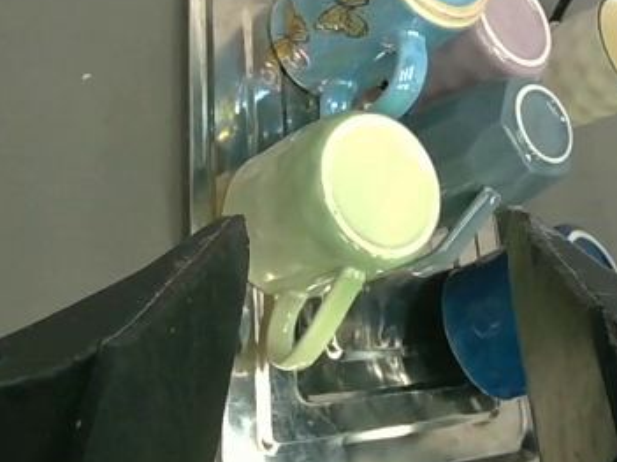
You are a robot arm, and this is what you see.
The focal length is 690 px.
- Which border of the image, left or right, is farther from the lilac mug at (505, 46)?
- left
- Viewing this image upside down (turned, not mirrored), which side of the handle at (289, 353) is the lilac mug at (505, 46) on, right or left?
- left
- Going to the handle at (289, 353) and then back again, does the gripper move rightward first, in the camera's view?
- no
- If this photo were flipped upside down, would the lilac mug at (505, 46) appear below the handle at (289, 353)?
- yes
